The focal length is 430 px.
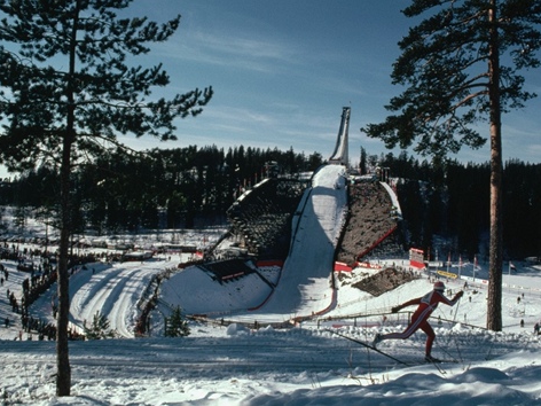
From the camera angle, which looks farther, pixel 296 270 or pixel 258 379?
pixel 296 270

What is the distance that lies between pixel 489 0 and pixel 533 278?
39252mm

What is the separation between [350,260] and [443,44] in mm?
33407

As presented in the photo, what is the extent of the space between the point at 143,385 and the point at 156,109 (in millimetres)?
6103

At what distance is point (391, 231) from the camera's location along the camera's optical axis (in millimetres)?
47163

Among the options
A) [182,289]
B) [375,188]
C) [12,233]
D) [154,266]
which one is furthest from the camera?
[12,233]

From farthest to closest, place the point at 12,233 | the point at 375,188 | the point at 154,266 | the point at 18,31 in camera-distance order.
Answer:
the point at 12,233 → the point at 375,188 → the point at 154,266 → the point at 18,31

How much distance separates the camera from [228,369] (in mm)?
10054

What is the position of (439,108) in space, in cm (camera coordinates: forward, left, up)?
(1205, -475, 265)

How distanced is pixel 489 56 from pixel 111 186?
35.3ft

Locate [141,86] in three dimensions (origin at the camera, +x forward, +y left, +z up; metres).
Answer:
(9.85, 3.00, 2.70)

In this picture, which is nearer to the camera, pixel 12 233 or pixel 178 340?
pixel 178 340

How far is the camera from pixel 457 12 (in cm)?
1178

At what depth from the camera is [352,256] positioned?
44113 millimetres

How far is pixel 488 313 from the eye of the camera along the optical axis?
12.8 m

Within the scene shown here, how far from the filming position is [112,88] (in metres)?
9.64

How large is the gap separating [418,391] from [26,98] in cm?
908

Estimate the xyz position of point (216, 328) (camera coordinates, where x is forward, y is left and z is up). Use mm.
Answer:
(24216, 3111, -7159)

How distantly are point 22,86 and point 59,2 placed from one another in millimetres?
1963

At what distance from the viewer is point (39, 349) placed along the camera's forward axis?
1270cm

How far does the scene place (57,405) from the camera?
6408 mm

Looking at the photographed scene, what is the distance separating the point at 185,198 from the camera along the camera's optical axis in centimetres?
1031

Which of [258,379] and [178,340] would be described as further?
[178,340]
